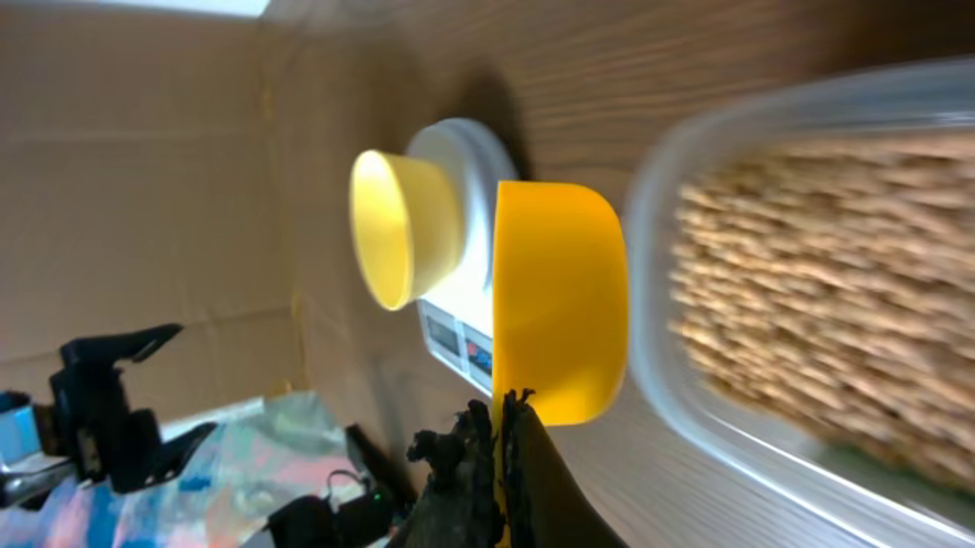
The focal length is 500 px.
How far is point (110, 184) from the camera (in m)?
0.91
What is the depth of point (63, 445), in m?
0.39
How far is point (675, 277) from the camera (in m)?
0.18
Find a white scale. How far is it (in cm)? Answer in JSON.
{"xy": [454, 143], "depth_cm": 34.4}
